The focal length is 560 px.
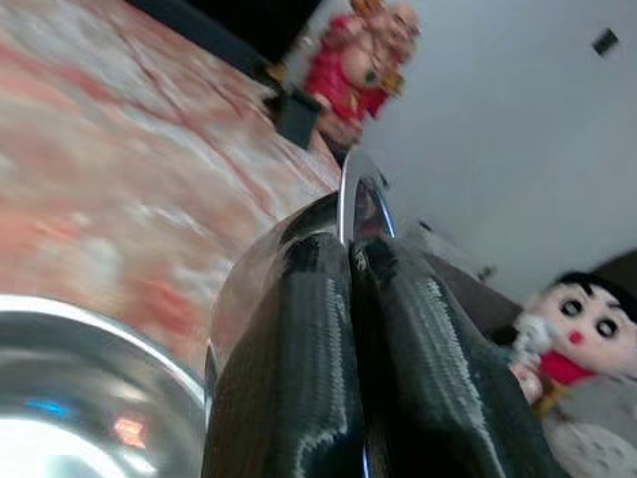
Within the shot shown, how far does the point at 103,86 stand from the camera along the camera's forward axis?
20.30 inches

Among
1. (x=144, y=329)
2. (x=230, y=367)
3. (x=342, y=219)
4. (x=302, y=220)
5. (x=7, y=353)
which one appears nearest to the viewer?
(x=230, y=367)

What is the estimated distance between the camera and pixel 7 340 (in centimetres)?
21.0

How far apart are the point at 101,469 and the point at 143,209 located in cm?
22.4

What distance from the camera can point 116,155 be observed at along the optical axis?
0.438 metres

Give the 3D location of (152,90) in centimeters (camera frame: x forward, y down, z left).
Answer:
(58.8, -16.1, 18.0)

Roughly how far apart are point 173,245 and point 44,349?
183 mm

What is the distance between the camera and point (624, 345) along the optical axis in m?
1.343

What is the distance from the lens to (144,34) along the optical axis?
71.6 cm

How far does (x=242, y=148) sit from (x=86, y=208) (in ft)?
0.957

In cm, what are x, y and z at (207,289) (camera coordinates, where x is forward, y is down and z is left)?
(38.4, 3.6, 7.7)

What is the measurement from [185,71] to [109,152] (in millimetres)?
315

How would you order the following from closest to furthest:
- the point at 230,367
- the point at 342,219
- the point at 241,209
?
the point at 230,367 < the point at 342,219 < the point at 241,209

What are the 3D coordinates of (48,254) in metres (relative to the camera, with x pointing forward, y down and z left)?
(0.310, 0.009, 0.154)

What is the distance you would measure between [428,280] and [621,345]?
147.1cm

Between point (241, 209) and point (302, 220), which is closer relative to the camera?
point (302, 220)

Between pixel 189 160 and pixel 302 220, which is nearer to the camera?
pixel 302 220

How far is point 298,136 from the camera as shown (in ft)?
2.646

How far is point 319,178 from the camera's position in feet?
2.456

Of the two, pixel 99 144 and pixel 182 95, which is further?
pixel 182 95

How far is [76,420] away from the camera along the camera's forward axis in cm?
22.3

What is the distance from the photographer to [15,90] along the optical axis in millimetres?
412

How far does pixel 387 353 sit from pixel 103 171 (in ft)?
1.271
